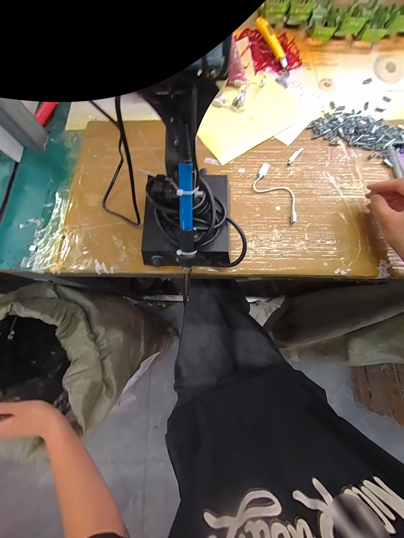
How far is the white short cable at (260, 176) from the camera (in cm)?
32.4
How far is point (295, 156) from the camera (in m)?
0.343
